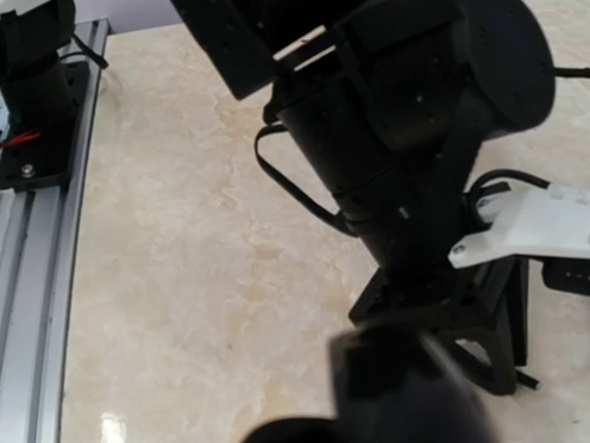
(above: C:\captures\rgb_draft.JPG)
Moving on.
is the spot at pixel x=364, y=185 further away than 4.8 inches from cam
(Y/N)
Y

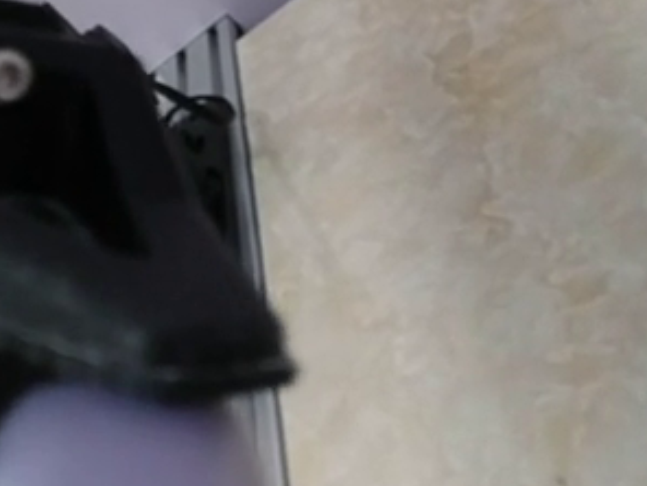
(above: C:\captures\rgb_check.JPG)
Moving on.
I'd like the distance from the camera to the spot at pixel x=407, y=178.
21.1 inches

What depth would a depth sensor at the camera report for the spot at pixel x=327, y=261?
21.0 inches

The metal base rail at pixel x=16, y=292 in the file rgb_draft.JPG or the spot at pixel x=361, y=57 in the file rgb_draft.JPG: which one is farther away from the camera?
the metal base rail at pixel x=16, y=292 in the file rgb_draft.JPG

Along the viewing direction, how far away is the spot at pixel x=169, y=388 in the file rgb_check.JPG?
3.3 inches

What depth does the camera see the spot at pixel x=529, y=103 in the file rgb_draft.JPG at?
8.6 inches

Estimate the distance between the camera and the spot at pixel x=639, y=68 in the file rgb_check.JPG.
18.9 inches

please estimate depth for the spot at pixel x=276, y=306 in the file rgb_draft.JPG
15.6 inches

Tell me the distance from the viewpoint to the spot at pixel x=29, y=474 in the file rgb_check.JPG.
3.2 inches

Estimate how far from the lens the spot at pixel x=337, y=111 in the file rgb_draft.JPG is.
10.4 inches

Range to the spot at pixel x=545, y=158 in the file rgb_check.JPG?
19.0 inches

